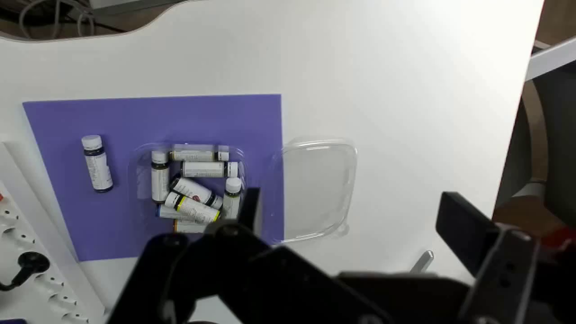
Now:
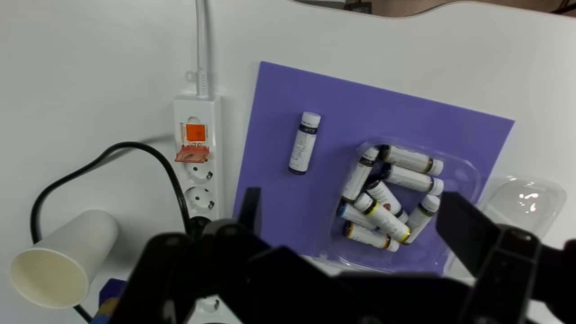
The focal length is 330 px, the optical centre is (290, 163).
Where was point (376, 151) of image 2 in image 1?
[161, 154]
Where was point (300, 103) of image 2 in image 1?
[79, 129]
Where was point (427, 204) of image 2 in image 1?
[228, 187]
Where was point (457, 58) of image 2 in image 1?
[201, 55]
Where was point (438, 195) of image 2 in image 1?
[238, 176]
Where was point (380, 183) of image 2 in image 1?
[181, 180]
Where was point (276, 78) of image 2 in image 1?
[45, 114]
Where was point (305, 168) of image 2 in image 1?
[107, 185]
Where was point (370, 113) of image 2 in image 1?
[147, 121]
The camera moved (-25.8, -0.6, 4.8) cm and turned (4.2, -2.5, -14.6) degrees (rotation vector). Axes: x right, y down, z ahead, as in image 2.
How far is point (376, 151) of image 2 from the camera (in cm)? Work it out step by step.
In image 1: (161, 154)
Lens distortion: small
Without the rotation = (161, 154) rotated by (-4.2, 2.5, 14.6) degrees = (181, 148)
Shift in x = 181 − 376 = -195 px
Pixels from centre = 181 − 290 = -109 px
Depth = (focal length × move right − pixels from centre × move ahead) / shift = (330 × (-25.8) − (-109) × 4.8) / (-195) = (-8514 − (-523.2)) / (-195) = -7990.8 / (-195) = 41.0 cm
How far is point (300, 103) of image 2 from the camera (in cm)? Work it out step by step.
In image 1: (79, 129)
Lens distortion: small
Without the rotation = (79, 129) rotated by (-4.2, 2.5, 14.6) degrees = (112, 105)
Shift in x = 112 − 300 = -188 px
Pixels from centre = 112 − 290 = -178 px
Depth = (focal length × move right − pixels from centre × move ahead) / shift = (330 × (-25.8) − (-178) × 4.8) / (-188) = (-8514 − (-854.4)) / (-188) = -7659.6 / (-188) = 40.7 cm
